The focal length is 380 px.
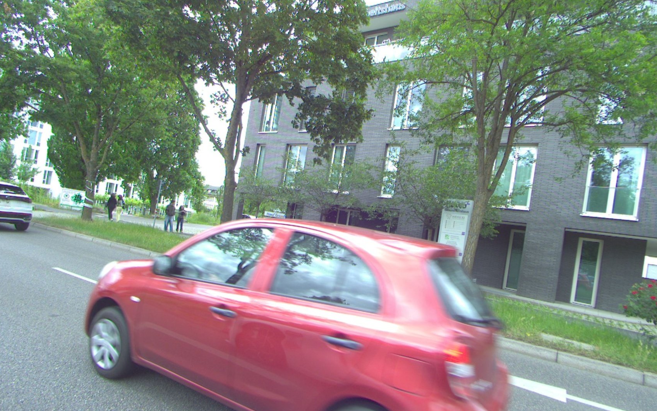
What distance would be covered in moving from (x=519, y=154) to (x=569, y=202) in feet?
24.3

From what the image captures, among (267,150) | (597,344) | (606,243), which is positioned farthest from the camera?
(267,150)

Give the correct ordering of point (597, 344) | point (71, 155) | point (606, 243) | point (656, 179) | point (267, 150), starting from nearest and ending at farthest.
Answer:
point (597, 344) < point (656, 179) < point (606, 243) < point (267, 150) < point (71, 155)

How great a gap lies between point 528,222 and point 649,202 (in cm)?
388

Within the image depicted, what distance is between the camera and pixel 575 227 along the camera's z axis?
1479 cm

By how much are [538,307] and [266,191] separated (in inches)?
747

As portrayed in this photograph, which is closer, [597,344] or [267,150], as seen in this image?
[597,344]

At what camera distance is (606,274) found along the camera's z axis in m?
15.2

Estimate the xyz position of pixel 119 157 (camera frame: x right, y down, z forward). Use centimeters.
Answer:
(-1665, -363, 3059)

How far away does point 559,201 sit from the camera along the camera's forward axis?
15243mm

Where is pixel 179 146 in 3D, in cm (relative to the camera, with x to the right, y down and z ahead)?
(-1332, -508, 3434)

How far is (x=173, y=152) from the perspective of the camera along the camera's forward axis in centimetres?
3427

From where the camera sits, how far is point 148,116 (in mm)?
16540

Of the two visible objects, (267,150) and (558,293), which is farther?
(267,150)

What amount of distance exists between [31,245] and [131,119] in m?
10.0

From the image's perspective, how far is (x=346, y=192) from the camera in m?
21.4

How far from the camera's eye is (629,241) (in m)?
14.9

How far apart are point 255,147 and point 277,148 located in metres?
2.02

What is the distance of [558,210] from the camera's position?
15182mm

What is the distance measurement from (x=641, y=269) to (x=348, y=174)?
12.3m

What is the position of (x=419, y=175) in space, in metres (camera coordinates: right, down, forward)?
(3.74, -1.20, 15.86)

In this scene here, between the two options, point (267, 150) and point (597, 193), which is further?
point (267, 150)

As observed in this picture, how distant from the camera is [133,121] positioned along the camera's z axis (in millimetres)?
18621
